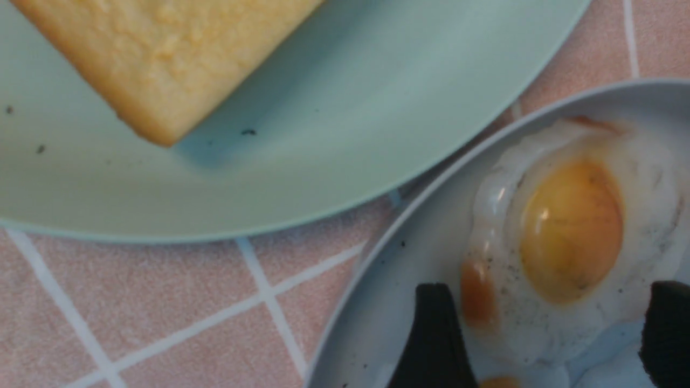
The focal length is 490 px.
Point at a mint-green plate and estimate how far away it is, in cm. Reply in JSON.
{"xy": [396, 73], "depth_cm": 11.9}
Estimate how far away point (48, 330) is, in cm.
11.1
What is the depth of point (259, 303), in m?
0.13
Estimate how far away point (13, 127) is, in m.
0.09
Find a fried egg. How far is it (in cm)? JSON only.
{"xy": [580, 216], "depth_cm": 13.1}
